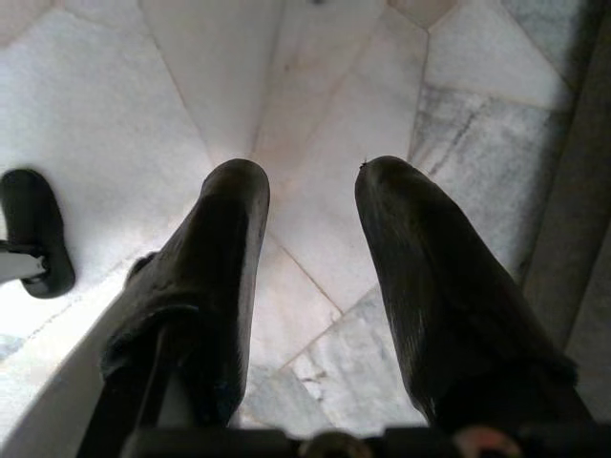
* **est. distance the surface at (86, 177) to the surface at (277, 385):** 460 millimetres
* **depth to the surface at (293, 221):** 617 millimetres
* **the surface at (86, 177) observed depth:** 570 millimetres
* **camera range to the surface at (364, 31):** 596 millimetres
* **the surface at (277, 385) range from camera:** 669 millimetres
